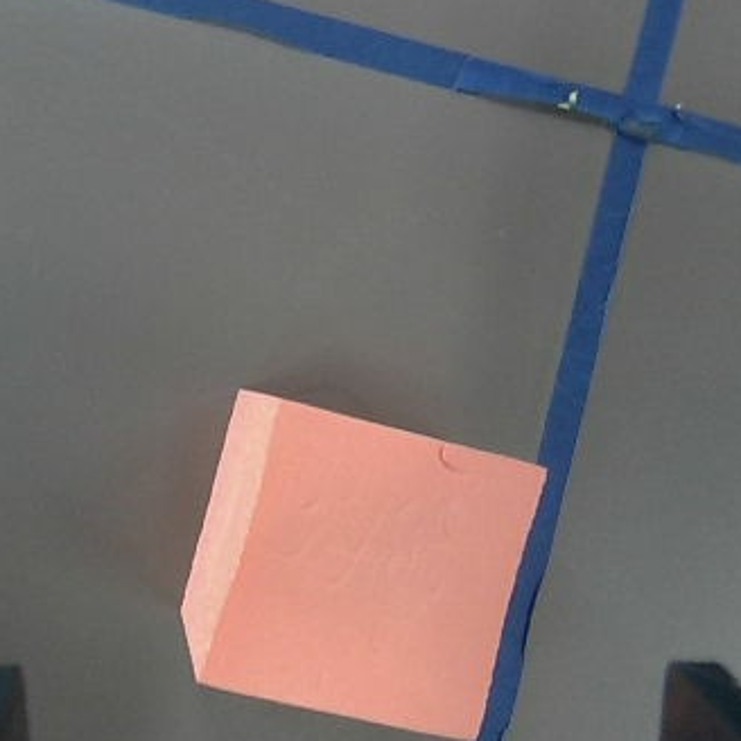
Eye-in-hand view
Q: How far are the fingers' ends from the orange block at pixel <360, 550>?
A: 61 mm.
